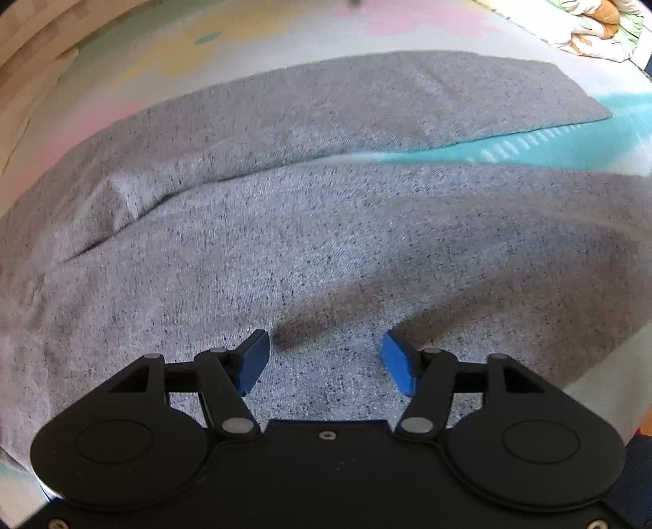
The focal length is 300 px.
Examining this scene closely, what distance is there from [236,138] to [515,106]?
0.857 feet

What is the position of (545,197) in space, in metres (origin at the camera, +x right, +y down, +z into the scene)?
(0.158, -0.051, 0.179)

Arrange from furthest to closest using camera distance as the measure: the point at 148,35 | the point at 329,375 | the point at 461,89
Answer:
the point at 148,35
the point at 461,89
the point at 329,375

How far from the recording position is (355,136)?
20.7 centimetres

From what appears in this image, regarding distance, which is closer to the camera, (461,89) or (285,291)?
(285,291)

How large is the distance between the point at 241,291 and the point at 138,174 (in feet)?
0.448

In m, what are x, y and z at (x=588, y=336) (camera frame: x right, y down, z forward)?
(0.161, 0.044, 0.136)

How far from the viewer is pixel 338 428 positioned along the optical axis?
0.198 feet

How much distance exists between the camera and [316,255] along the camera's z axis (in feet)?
0.556

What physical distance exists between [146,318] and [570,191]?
318 millimetres

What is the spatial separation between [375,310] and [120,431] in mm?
128

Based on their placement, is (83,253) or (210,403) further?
(83,253)

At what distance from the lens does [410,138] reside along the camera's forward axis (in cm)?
20.7

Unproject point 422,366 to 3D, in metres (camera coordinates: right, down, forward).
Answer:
(0.032, 0.035, 0.099)

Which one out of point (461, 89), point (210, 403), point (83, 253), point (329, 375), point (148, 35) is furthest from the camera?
point (148, 35)

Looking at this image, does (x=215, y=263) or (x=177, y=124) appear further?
(x=177, y=124)

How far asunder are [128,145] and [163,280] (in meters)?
0.182

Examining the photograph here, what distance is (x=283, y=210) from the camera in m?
0.185

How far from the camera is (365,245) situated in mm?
170

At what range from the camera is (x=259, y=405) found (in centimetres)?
13.7

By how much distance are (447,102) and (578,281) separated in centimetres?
18.5

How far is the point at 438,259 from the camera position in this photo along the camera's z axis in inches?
6.49

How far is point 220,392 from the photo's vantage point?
7.2cm
